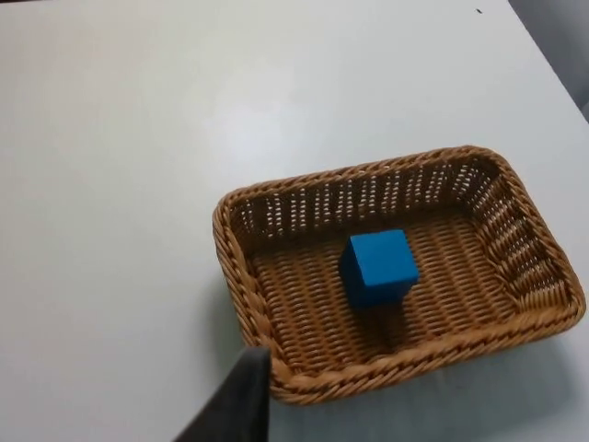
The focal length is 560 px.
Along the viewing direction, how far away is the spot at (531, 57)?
The camera sees the spot at (531, 57) at a depth of 73.9 centimeters.

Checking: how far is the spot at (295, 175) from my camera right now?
The range from the camera to the spot at (295, 175) is 58.9 centimeters.

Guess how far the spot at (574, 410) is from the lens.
Along the camera's viewing axis, the spot at (574, 410) is 50.5 centimeters out.

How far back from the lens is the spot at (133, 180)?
The depth of the spot at (133, 180) is 55.8 centimeters.

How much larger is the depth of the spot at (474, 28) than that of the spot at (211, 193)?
The depth offset of the spot at (474, 28) relative to the spot at (211, 193) is 18.9 centimeters.

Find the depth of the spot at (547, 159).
The depth of the spot at (547, 159) is 65.2 centimeters.

